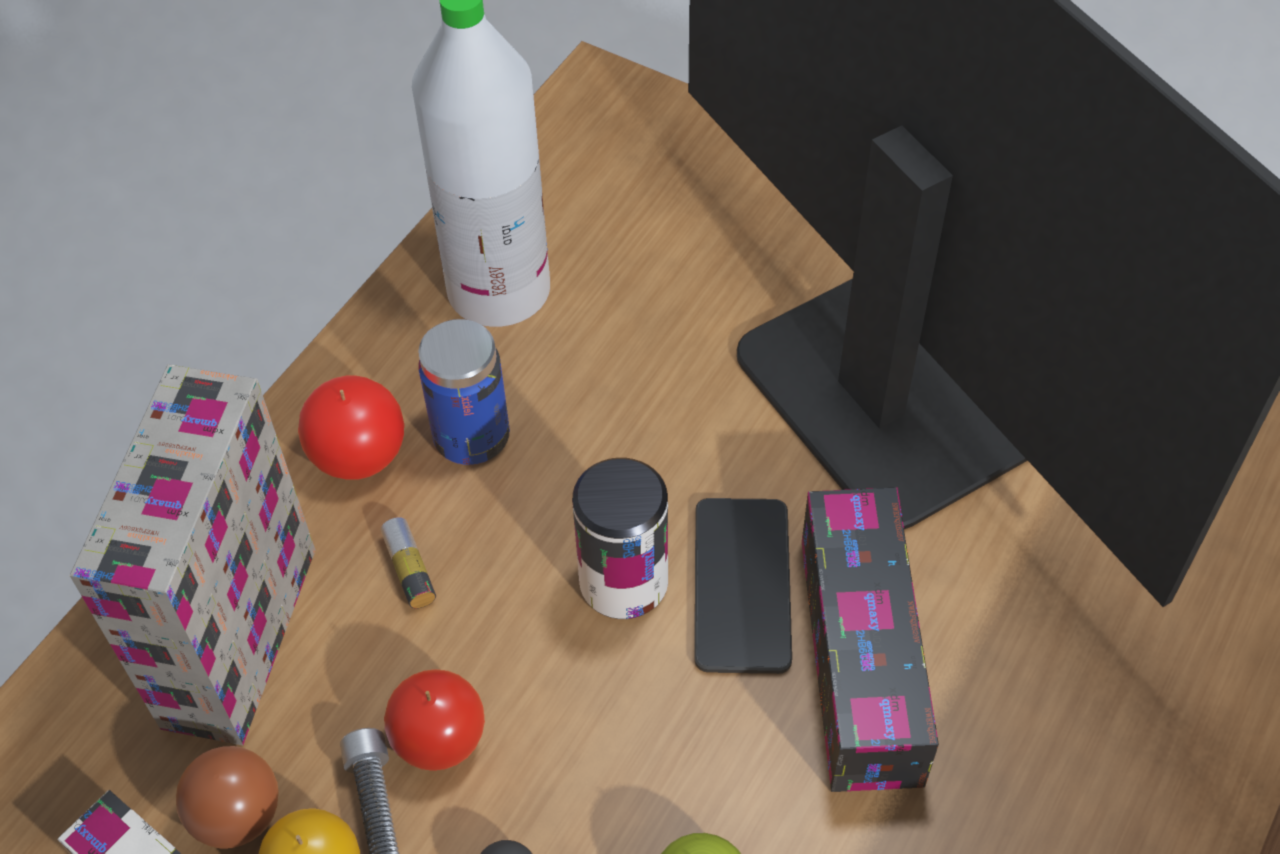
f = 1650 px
> What distance is the phone at pixel (742, 586) from the camera at? Report lengths in centimeters.
121.8 cm.
> Taking depth into account, what's the distance between the ball at pixel (227, 797) and pixel (299, 518)? Report lengths in centimeters.
21.8 cm.
> How far does pixel (1259, 316) sit from pixel (637, 246)? Report lengths in centimeters.
64.2 cm.
> What's the depth to the box at pixel (867, 642)? Report lengths in centimeters.
111.8 cm.
> What distance is pixel (1025, 464) from the camera at? Report lengths in centimeters.
128.6 cm.
> So how far away from us is the ball at pixel (227, 797) in this picture? Report lengths in centimeters.
107.0 cm.
> Check whether the distance from the camera to pixel (637, 246) exceeds 57 cm. (Y/N)
Y.
> What's the depth of pixel (221, 394) in this frame? Report lengths in centimeters.
106.4 cm.
